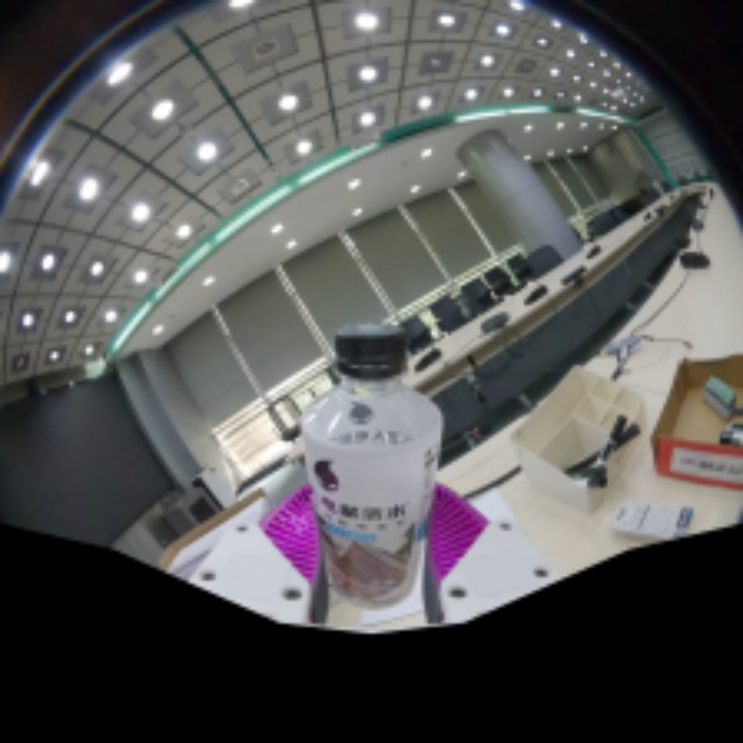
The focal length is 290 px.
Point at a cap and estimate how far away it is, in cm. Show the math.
Pixel: (366, 346)
Edge pixels: (371, 326), (371, 379)
Span in pixels = 379 - 326 = 53 px
Real span ≈ 1.7 cm
Depth = focal length · real span / span in pixels = 290 · 1.7 / 53 = 9.3 cm
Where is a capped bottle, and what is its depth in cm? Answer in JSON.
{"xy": [363, 466], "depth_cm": 8.6}
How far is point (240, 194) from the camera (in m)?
2.325
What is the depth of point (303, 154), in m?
2.260
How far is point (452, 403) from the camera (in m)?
2.052
